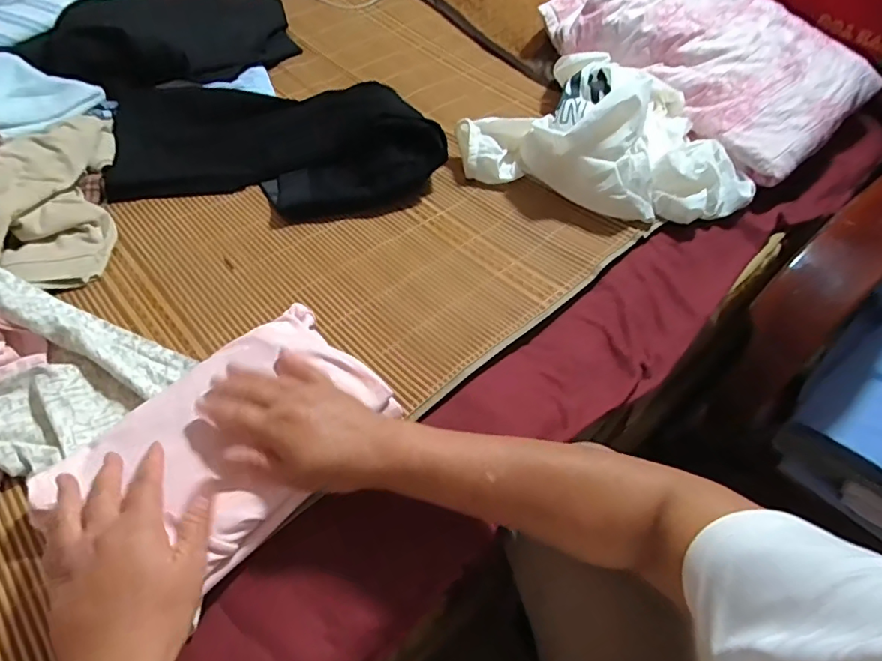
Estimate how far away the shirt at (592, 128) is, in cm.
73.8
